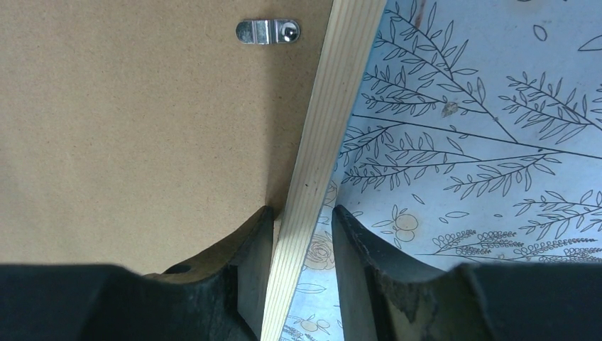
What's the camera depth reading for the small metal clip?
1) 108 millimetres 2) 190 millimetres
1

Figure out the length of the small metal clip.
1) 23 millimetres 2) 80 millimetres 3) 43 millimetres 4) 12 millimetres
1

